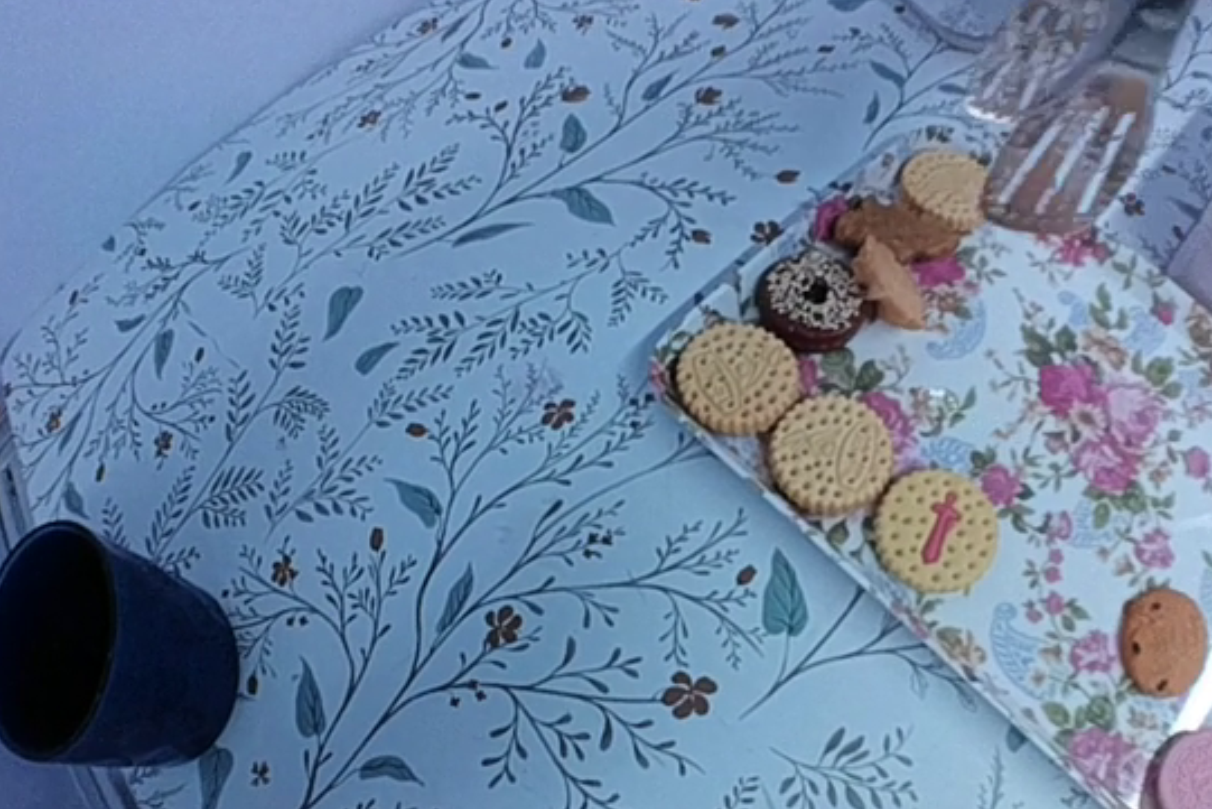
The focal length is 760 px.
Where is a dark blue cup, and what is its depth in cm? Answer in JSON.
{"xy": [110, 651], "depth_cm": 20.0}
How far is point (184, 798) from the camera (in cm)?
26.6
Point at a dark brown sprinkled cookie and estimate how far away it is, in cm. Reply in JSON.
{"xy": [1166, 633], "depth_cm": 25.8}
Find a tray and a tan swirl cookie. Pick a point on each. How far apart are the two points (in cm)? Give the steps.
Tray: pixel (1121, 431), depth ≈ 29.1 cm
Tan swirl cookie: pixel (832, 453), depth ≈ 28.3 cm
Difference across the image ≈ 13.1 cm
Depth difference = 29.1 - 28.3 = 0.8 cm
Total distance = sqrt(difference across the image^2 + depth difference^2) = sqrt(13.1^2 + 0.8^2) = 13.1 cm
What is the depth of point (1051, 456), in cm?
28.9
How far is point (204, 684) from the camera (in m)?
0.257
